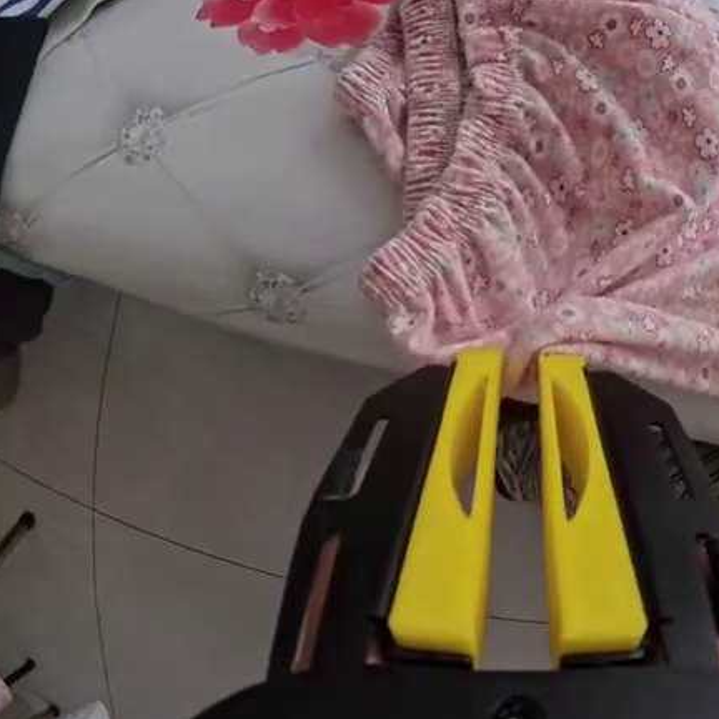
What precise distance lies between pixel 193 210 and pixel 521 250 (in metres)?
0.18

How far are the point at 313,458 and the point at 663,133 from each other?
1.08 meters

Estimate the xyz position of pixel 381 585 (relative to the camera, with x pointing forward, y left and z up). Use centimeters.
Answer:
(7.0, -0.2, -3.5)

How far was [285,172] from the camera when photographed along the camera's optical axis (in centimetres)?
24.9

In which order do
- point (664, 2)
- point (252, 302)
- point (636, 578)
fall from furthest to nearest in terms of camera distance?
point (252, 302) → point (664, 2) → point (636, 578)

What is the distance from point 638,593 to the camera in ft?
0.19

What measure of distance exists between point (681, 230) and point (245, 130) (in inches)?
9.50

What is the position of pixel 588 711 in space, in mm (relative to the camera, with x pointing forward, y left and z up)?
(42, -23, -43)

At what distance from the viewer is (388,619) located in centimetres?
6.6

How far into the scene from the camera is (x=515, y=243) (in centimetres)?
21.2

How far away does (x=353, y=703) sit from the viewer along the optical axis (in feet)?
0.17

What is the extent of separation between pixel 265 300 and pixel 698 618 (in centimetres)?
25.4

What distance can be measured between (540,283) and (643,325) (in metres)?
0.06

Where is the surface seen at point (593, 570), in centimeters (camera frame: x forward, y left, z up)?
(6.2, -3.4, -3.4)

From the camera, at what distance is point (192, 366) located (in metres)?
1.17

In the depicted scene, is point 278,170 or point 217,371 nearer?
point 278,170

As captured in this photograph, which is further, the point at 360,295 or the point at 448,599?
the point at 360,295

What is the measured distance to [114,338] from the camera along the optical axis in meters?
1.18

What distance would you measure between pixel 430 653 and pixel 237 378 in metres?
1.15

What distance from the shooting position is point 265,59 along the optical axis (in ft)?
0.82

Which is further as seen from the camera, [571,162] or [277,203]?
[277,203]

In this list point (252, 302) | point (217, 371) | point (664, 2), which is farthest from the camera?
point (217, 371)

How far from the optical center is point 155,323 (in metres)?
1.17
